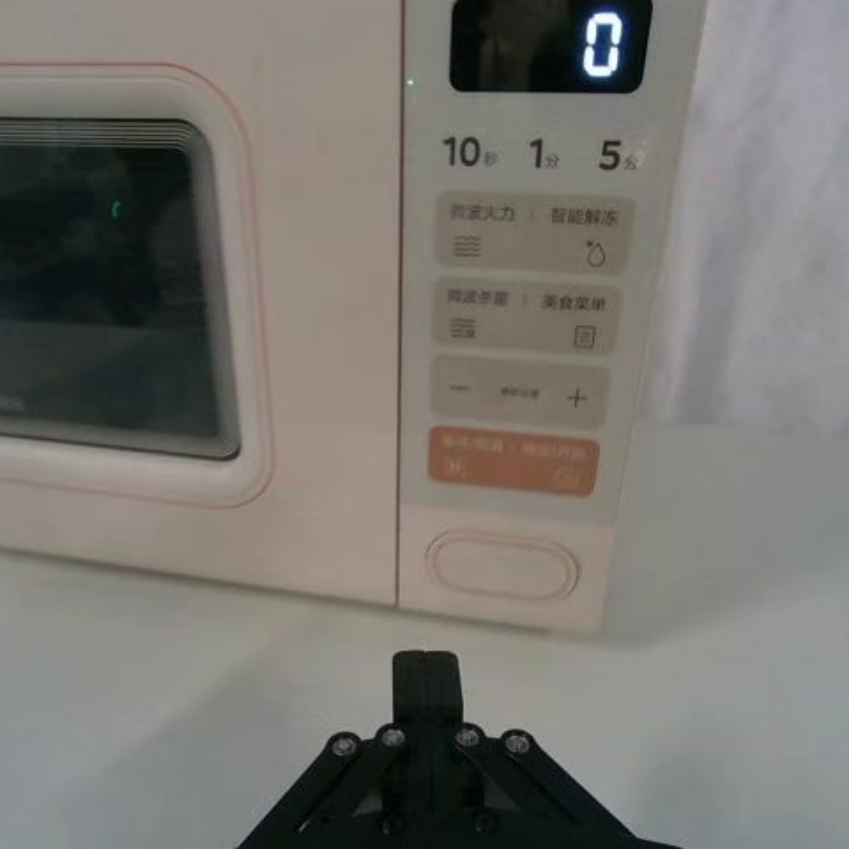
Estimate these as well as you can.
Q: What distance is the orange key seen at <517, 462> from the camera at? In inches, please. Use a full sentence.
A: Along the camera's viewing axis, the orange key seen at <517, 462> is 9.6 in out.
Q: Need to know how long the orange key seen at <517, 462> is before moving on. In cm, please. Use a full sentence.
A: The estimate for the length of the orange key seen at <517, 462> is 5.8 cm.
